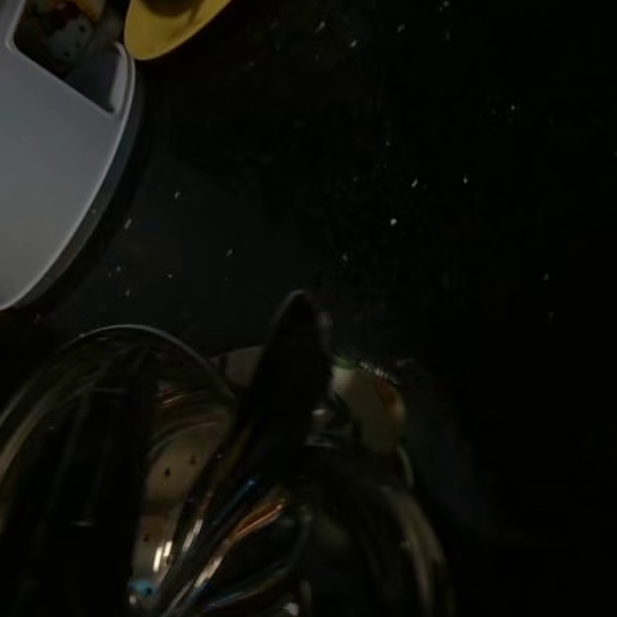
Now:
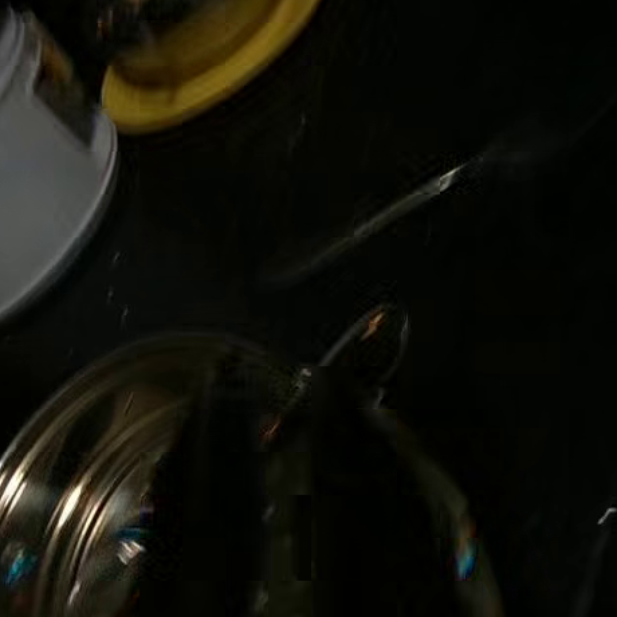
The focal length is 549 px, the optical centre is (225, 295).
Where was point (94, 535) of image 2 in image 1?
hidden
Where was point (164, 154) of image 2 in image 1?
[179, 90]
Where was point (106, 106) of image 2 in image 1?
[125, 41]
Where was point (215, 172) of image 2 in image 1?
[223, 106]
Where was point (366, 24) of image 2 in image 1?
out of view
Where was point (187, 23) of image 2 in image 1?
out of view
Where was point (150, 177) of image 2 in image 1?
[165, 121]
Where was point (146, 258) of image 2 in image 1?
[152, 222]
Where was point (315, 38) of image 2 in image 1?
out of view
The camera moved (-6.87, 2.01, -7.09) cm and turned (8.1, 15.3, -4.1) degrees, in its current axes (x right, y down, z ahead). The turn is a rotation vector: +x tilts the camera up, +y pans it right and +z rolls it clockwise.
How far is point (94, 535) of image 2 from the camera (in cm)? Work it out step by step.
Same point in image 1: hidden, so can't triangulate
Depth by eye ≈ 21.5 cm
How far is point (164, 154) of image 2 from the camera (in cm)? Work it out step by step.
Same point in image 1: (179, 90)
Lens distortion: small
Corrected for the turn = (179, 90) rotated by (-8.1, -15.3, 4.1) degrees = (42, 158)
Shift in x = 42 - 164 = -122 px
Pixels from centre = 42 - 225 = -183 px
Depth = (focal length * move right - pixels from centre * move ahead) / shift = (549 * (-6.87) - (-183) * (-7.09)) / (-122) = (-3771.63 - 1297.47) / (-122) = -5069.1 / (-122) = 41.6 cm
